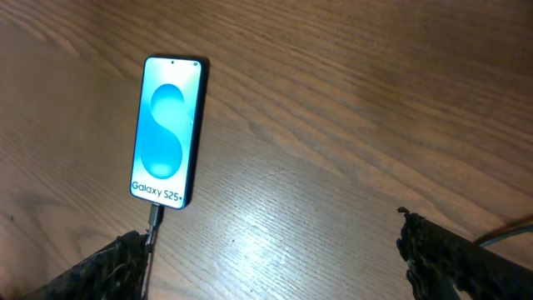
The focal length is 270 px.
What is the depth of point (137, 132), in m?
0.300
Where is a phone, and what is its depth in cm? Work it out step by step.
Location: (175, 74)
Edge pixels: (159, 203), (178, 55)
Apparent span = √((178 - 159)² + (203 - 55)²) = 149 px
Actual span ≈ 15.8 cm
Distance = focal length × actual span / apparent span = 270 × 15.8 / 149 = 28.6 cm
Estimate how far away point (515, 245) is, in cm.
20.7
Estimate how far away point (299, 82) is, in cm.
25.2
